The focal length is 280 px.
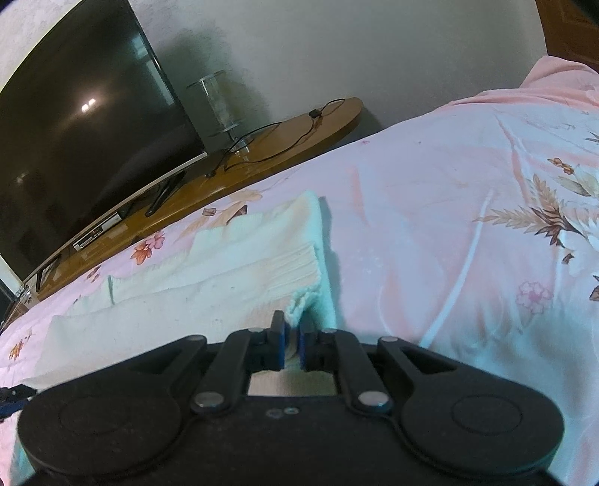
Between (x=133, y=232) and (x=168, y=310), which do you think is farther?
(x=133, y=232)

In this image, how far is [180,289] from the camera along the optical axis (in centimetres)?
22.4

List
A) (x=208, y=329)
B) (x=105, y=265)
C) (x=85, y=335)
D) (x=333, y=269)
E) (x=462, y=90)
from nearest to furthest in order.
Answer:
(x=208, y=329), (x=333, y=269), (x=85, y=335), (x=105, y=265), (x=462, y=90)

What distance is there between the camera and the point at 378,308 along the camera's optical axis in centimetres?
15.1

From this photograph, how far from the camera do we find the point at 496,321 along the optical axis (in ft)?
0.374

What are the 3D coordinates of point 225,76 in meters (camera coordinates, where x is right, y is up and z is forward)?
(-0.214, 0.570, 0.752)

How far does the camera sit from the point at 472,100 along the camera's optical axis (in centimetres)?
31.7

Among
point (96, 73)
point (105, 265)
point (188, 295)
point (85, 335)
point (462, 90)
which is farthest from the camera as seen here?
point (462, 90)

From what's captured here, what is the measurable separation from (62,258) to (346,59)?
1.394m

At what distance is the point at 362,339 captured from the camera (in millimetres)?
141

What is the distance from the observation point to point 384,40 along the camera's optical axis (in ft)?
2.509

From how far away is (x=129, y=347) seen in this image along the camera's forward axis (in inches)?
7.29

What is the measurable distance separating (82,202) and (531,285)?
107.9 centimetres

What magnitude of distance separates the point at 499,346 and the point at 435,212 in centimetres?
11.5

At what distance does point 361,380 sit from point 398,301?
0.095 meters

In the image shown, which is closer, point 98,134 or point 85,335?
point 85,335

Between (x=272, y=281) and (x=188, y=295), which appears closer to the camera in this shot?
(x=272, y=281)

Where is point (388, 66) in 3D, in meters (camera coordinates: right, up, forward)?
(0.356, 0.693, 0.826)

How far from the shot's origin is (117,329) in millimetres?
223

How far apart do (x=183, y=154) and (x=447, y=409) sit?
830mm

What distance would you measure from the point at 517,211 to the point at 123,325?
34.5 centimetres

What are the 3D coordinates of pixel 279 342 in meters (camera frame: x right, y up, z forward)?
(-0.005, -0.033, 0.101)

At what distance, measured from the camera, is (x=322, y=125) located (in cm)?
72.8
